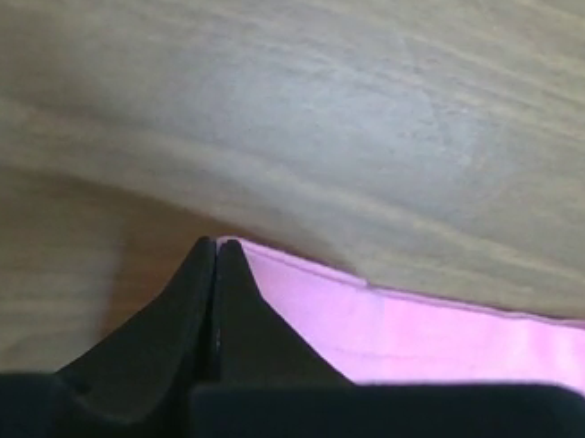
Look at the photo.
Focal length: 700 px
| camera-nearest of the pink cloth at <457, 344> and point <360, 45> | point <360, 45> |
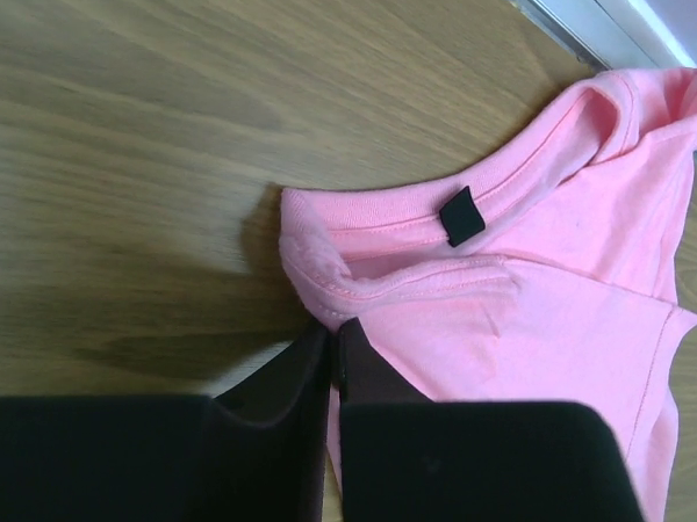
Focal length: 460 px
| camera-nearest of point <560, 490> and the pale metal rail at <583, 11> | point <560, 490> |
